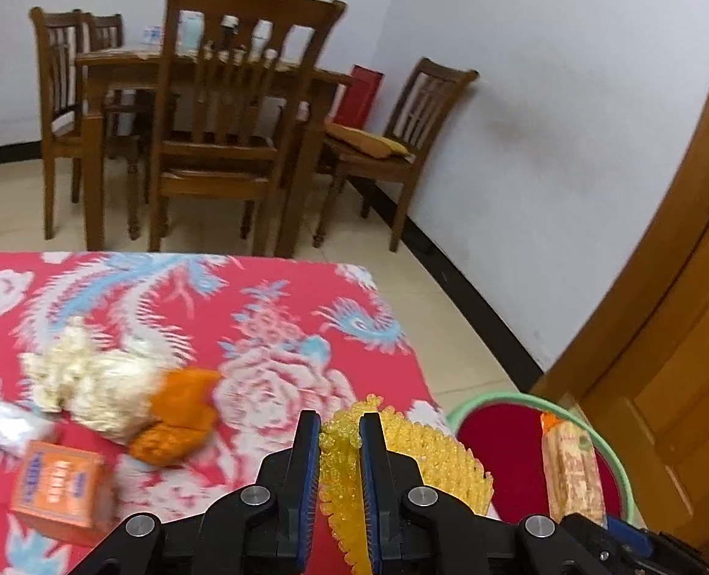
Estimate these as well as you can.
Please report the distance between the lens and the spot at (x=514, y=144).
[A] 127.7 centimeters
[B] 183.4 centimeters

[A]

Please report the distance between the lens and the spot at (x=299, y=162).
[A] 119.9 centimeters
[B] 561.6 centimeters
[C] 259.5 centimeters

[A]

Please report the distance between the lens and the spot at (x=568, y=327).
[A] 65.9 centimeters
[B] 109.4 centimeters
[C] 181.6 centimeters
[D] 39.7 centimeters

[B]

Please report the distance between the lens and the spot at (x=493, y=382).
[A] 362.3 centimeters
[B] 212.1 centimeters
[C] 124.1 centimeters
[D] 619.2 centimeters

[C]

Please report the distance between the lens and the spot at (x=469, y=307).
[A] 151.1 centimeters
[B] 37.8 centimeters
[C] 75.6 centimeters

[A]

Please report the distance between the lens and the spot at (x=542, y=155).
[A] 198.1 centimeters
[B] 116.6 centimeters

[B]

